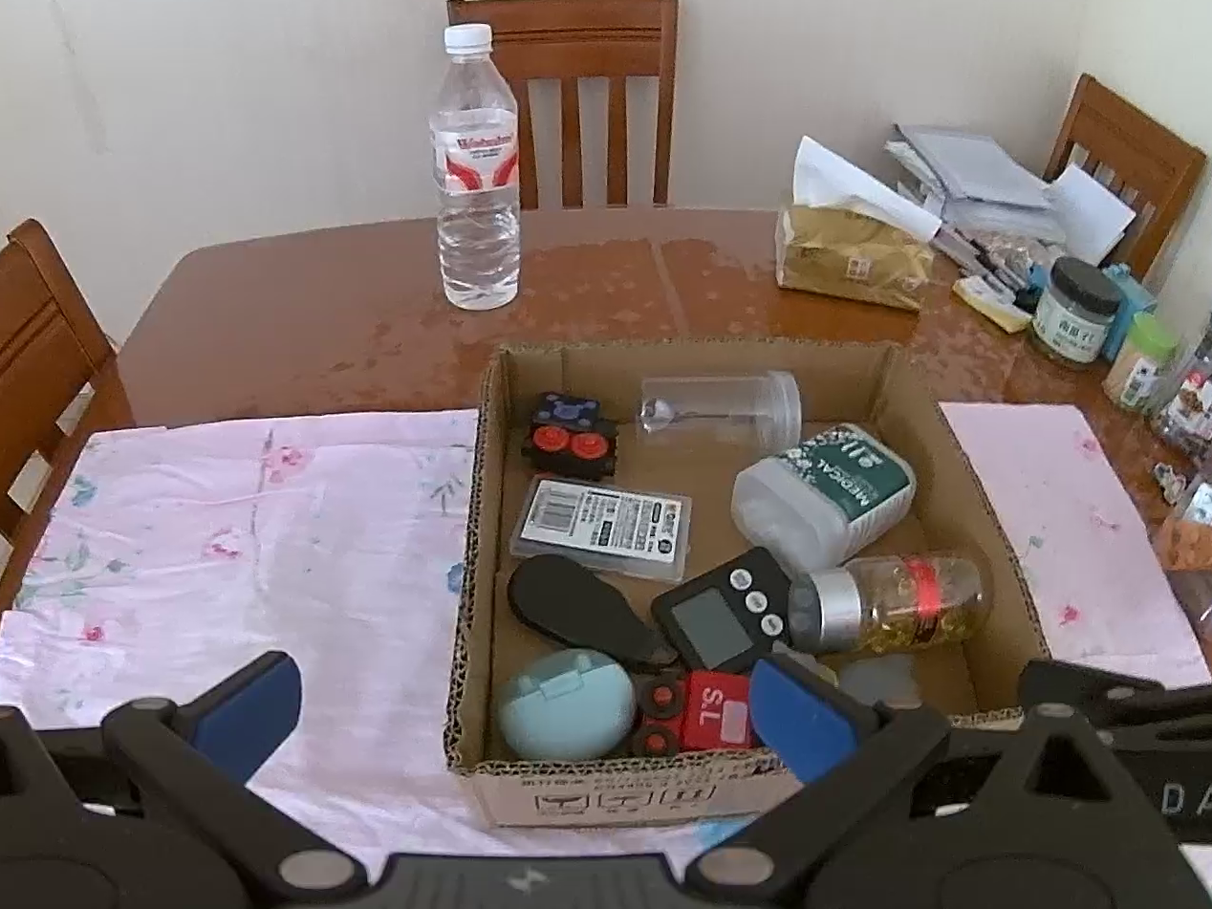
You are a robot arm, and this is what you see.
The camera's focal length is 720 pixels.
the white container at column 823, row 498 to the cardboard box at column 871, row 385 dist - 13.3 centimetres
the white barcode label at column 569, row 515 long side - 7.6 centimetres
the cardboard box at column 871, row 385/the white container at column 823, row 498 closer to camera - the white container
